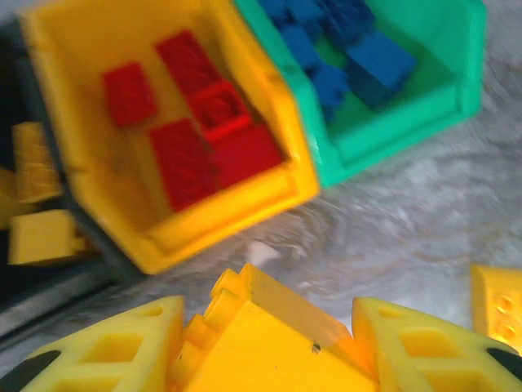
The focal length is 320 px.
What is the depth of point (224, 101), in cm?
21.7
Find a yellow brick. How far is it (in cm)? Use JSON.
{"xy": [259, 338], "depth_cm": 7.0}
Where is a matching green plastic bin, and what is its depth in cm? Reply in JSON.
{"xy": [441, 32], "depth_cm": 20.7}
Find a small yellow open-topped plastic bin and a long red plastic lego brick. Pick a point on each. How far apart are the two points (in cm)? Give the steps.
Small yellow open-topped plastic bin: at (78, 40), depth ≈ 22.1 cm
Long red plastic lego brick: at (188, 171), depth ≈ 22.1 cm
Difference in the image plane ≈ 12.0 cm
Depth difference = 22.1 − 22.1 = 0.0 cm
Straight-line distance = √(difference in the image plane² + depth difference²) = √(12.0² + 0.0²) = 12.0 cm
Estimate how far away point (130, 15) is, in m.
0.23
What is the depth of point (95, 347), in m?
0.07
